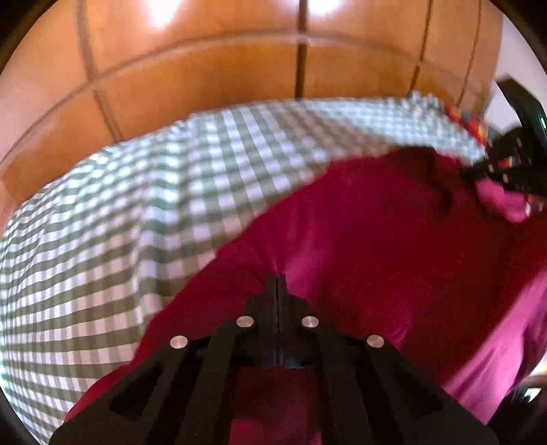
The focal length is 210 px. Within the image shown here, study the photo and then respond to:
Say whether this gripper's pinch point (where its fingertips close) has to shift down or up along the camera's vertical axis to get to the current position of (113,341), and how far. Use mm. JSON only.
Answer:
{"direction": "down", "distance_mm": 62}

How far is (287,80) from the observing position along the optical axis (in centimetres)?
33.9

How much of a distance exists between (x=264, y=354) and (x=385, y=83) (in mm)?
587

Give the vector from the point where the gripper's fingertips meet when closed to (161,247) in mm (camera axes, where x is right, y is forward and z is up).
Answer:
(-101, 42, 17)

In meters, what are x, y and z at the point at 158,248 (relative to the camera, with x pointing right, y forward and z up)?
(-0.103, 0.171, -0.018)

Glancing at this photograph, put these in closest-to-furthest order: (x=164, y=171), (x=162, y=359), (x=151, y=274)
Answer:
(x=162, y=359)
(x=151, y=274)
(x=164, y=171)

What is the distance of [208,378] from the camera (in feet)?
0.162

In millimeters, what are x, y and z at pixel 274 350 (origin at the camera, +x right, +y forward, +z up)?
(1, 70, -46)

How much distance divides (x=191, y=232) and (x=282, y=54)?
352 millimetres

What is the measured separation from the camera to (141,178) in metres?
0.227

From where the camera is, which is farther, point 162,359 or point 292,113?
point 292,113

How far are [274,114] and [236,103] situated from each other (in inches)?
3.87

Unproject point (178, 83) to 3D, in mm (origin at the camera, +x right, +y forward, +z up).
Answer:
(-164, 276, 251)

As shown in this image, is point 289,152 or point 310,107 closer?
point 289,152

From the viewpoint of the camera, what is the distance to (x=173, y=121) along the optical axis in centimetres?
32.9

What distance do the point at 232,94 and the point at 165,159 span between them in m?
0.193

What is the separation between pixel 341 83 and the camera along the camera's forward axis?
14.43 inches

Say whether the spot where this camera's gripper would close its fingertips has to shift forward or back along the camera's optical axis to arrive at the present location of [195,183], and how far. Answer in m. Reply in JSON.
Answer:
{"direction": "forward", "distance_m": 0.090}

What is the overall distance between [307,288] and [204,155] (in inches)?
7.97

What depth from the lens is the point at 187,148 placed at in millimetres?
258

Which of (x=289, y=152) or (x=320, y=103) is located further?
(x=320, y=103)

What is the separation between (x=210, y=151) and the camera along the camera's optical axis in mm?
252

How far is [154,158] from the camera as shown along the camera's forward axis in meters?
0.248

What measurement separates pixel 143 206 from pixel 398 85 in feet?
2.036

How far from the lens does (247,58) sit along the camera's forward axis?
0.283 m

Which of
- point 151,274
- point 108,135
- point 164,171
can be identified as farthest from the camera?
point 108,135

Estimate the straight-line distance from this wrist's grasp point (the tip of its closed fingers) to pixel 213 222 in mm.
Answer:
91
